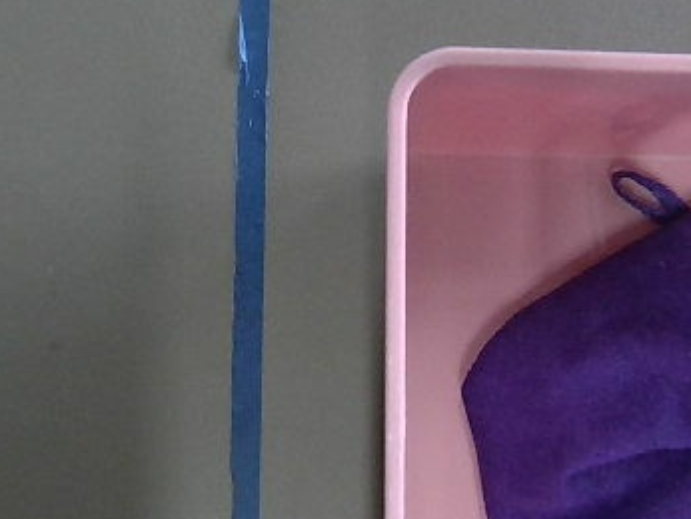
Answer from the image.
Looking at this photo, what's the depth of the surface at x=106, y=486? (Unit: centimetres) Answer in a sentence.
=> In this image, the depth of the surface at x=106, y=486 is roughly 30.8 centimeters.
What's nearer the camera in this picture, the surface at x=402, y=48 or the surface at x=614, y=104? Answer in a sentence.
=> Comparing the surface at x=402, y=48 with the surface at x=614, y=104, the nearer to the camera is the surface at x=614, y=104.
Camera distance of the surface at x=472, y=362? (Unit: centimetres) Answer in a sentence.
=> The distance between the lens and the surface at x=472, y=362 is 31.0 centimeters.
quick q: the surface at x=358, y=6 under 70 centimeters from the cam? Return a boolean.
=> true
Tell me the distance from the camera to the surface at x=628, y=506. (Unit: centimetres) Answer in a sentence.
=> The surface at x=628, y=506 sits 28.5 centimeters from the camera.
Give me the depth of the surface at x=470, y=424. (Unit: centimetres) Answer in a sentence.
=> From where the picture was taken, the surface at x=470, y=424 is about 30.3 centimeters away.
